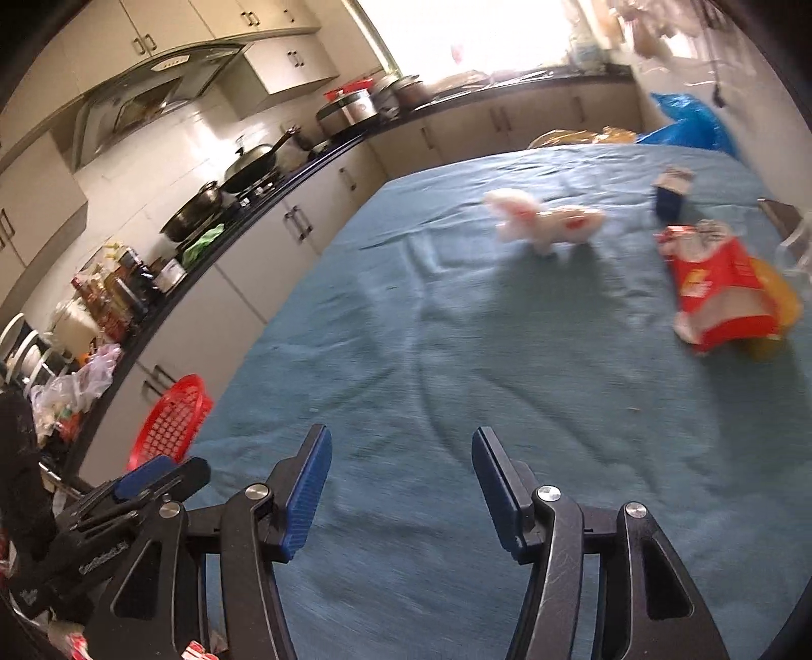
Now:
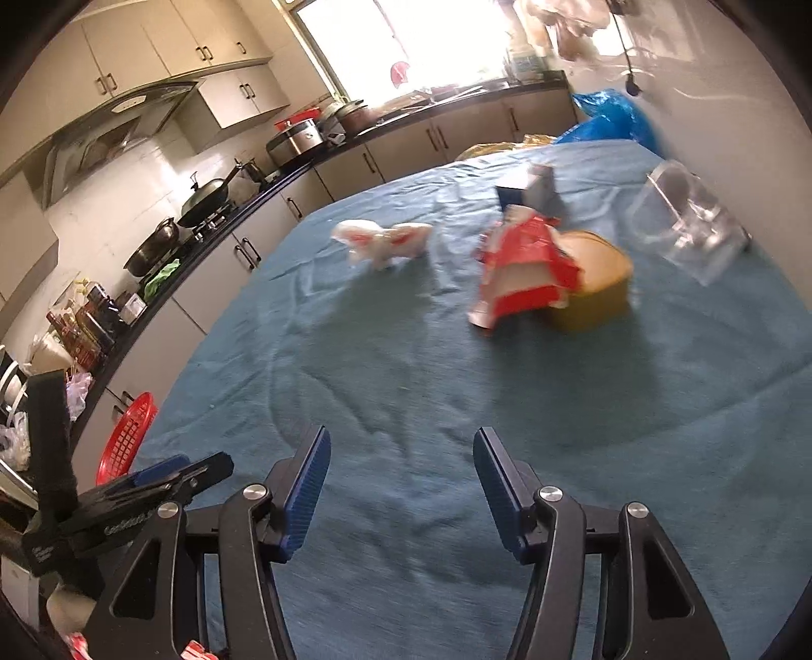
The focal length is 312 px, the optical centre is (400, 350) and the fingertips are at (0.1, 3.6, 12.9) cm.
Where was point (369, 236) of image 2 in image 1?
[534, 212]
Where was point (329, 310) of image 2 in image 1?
[483, 295]
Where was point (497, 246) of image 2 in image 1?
[699, 258]
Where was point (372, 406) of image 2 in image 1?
[601, 431]
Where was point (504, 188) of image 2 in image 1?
[664, 189]
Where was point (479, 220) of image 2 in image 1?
[634, 216]
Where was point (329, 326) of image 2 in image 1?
[492, 315]
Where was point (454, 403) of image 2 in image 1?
[687, 429]
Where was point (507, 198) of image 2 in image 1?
[664, 200]
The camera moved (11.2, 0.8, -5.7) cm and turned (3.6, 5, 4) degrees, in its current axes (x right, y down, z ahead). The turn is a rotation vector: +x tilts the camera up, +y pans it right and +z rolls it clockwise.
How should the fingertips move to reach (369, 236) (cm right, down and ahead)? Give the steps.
In image 1: (534, 212)
Lens distortion: too large to triangulate
Depth: about 29.4 cm
Right of the camera: about -3.1 cm
Down from the camera: about -11.3 cm
Offset = (right, down, depth) - fingertips = (-3.1, -11.3, 29.4) - (0.1, 3.6, 12.9) = (-3.2, -14.9, 16.5) cm
Between the fingers? no
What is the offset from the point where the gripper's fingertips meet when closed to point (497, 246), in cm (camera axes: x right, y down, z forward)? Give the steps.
In image 1: (699, 258)
Lens distortion: too large to triangulate
Depth: about 19.1 cm
Right of the camera: about 6.4 cm
Down from the camera: about -6.9 cm
Offset = (right, down, depth) - fingertips = (6.4, -6.9, 19.1) - (0.1, 3.6, 12.9) = (6.3, -10.5, 6.2) cm
Between the fingers? no
